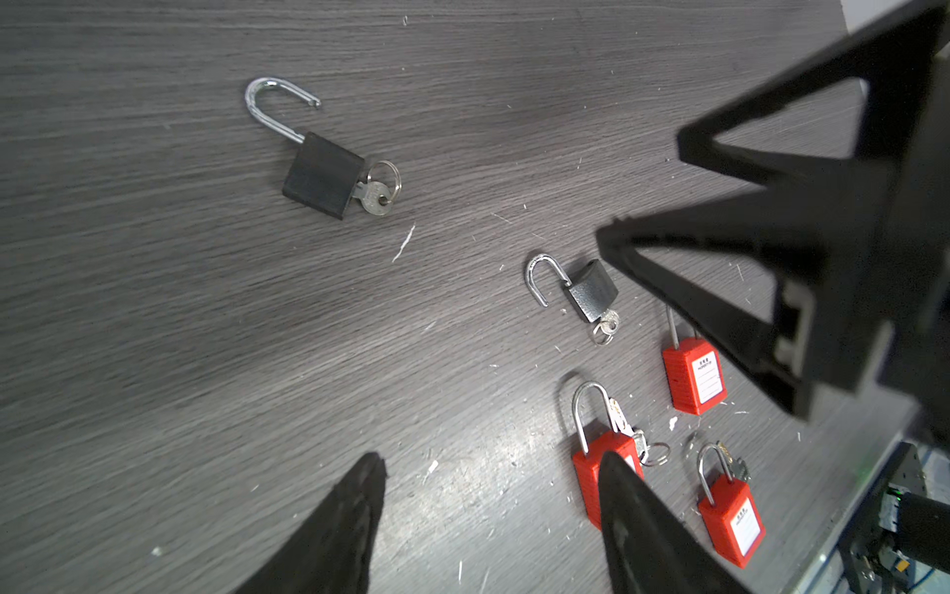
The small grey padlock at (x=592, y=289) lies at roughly 0.23 m from the camera.
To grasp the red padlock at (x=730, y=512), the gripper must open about 0.04 m.
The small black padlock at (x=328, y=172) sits 0.16 m from the camera.
